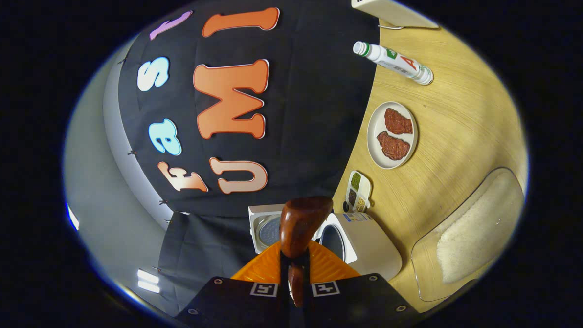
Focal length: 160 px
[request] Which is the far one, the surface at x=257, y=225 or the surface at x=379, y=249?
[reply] The surface at x=257, y=225 sits farther back.
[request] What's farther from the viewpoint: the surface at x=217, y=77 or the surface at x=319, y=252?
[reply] The surface at x=217, y=77 is the more distant one.
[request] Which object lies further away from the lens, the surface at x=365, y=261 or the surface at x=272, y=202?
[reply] The surface at x=272, y=202, by depth.
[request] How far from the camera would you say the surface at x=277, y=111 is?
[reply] 23.0 inches, roughly.
